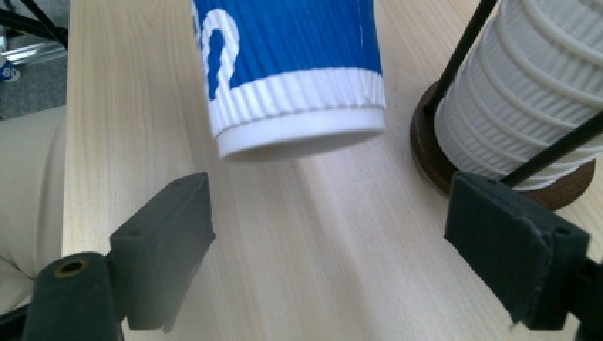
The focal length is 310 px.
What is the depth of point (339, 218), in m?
0.19
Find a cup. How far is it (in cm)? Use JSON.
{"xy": [289, 51], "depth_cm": 8.1}
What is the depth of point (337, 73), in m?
0.08
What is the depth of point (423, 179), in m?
0.19
